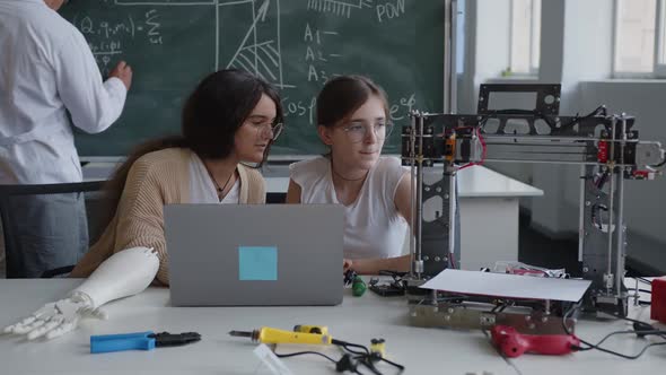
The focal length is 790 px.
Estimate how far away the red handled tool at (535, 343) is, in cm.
134.3
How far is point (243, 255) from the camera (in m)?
1.588
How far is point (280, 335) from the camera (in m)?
1.386
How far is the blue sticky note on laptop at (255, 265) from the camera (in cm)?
159.4
